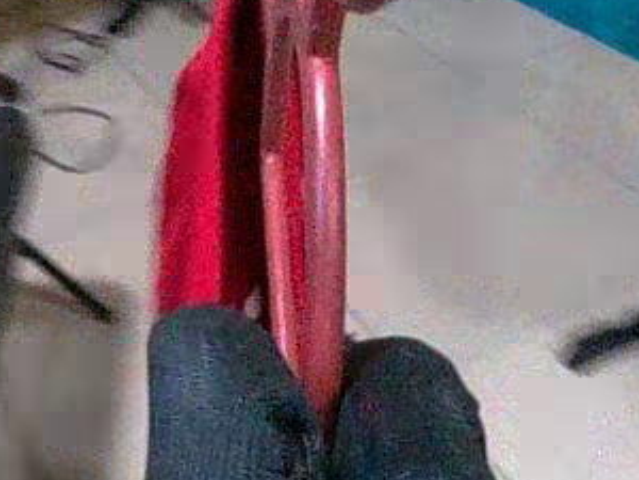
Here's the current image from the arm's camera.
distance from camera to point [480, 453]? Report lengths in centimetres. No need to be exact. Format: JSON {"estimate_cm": 7}
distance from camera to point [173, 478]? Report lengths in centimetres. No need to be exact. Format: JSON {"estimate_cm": 7}
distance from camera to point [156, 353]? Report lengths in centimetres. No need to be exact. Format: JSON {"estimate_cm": 9}
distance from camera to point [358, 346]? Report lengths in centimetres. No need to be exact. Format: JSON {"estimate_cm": 9}
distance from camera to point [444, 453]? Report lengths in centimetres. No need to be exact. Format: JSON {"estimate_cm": 7}
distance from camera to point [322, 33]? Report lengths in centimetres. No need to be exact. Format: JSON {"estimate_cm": 9}
